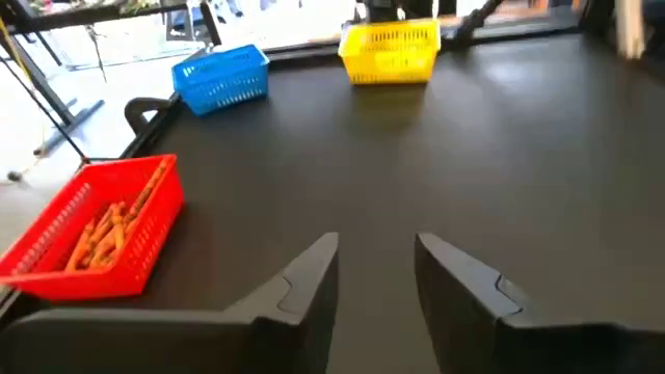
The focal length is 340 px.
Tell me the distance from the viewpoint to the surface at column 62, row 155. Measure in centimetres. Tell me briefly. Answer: Depth: 225.9 centimetres.
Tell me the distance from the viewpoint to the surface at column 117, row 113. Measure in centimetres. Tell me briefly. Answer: Depth: 254.1 centimetres.
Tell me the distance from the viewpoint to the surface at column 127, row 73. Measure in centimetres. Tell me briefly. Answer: Depth: 310.9 centimetres.
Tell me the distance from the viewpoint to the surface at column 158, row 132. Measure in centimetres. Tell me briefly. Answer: Depth: 52.6 centimetres.
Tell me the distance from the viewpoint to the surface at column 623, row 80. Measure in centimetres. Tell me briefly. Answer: Depth: 45.9 centimetres.
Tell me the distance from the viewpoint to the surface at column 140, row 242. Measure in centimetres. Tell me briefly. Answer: Depth: 30.9 centimetres.
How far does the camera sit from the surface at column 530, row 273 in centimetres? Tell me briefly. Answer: Approximately 27.4 centimetres.
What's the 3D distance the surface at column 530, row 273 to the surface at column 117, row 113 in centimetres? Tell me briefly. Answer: 298.0 centimetres
